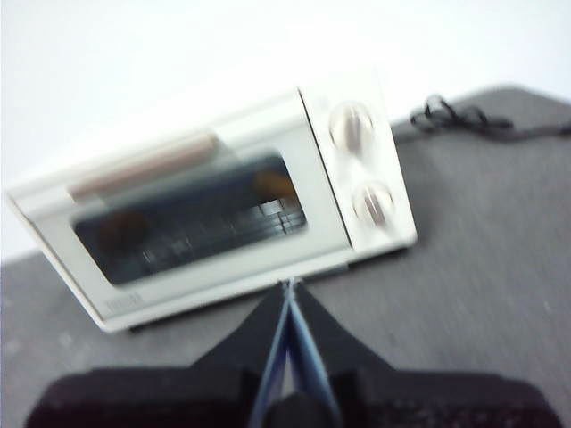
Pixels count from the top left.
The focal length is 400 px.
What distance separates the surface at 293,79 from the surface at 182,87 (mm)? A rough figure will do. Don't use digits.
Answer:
four hundred thirty-three millimetres
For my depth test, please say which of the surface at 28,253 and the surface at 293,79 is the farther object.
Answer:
the surface at 28,253
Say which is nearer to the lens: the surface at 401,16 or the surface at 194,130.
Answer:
the surface at 194,130
